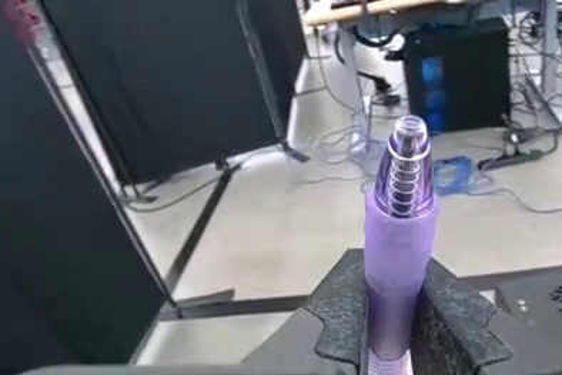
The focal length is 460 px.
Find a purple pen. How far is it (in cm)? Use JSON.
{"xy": [401, 211], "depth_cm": 7.8}
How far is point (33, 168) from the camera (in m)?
1.177
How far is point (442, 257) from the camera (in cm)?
162.8
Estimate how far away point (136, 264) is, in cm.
155.7
